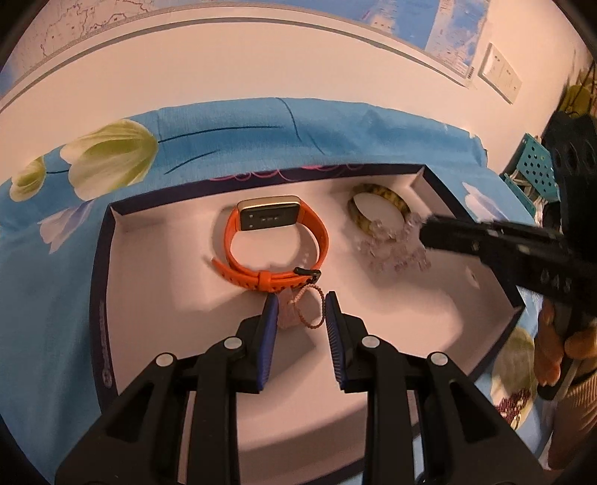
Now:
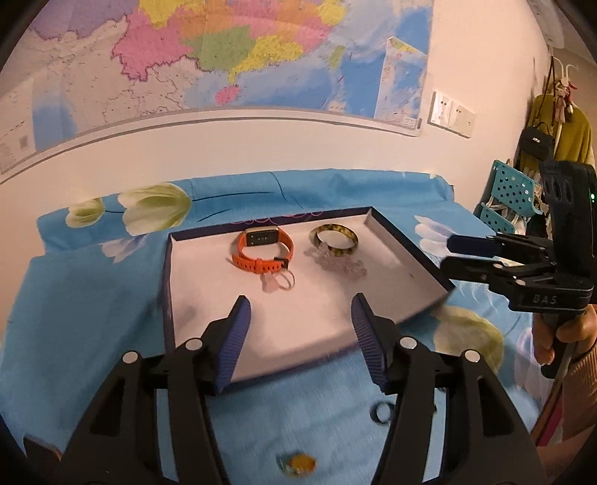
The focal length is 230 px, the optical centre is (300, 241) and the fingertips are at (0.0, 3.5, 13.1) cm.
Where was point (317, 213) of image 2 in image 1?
[354, 167]
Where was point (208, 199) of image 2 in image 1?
[183, 137]
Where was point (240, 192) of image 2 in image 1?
[232, 126]
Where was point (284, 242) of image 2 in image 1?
[308, 225]
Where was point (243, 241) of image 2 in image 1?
[235, 224]
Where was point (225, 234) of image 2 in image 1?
[203, 198]
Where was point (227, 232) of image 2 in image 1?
[207, 194]
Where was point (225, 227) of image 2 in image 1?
[204, 186]
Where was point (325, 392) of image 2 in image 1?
out of view
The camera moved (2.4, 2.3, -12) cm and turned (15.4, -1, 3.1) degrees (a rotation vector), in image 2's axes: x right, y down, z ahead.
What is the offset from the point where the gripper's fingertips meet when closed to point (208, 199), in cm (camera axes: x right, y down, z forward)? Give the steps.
In image 1: (183, 137)
Lens distortion: too large to triangulate
Depth by eye ≈ 33.6 cm
Right of the camera ≈ -14.3 cm
Down from the camera ≈ -6.6 cm
From the fingertips = (right, down, depth) − fingertips = (-14.3, -6.6, 33.6) − (0.0, 3.5, 13.1) = (-14.3, -10.1, 20.5) cm
Between the fingers? no
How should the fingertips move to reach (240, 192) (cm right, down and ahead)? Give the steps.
In image 1: (232, 126)
Lens distortion: too large to triangulate
Depth by eye ≈ 35.2 cm
Right of the camera ≈ -9.4 cm
Down from the camera ≈ -7.7 cm
From the fingertips = (right, down, depth) − fingertips = (-9.4, -7.7, 35.2) − (0.0, 3.5, 13.1) = (-9.4, -11.2, 22.1) cm
Between the fingers? no
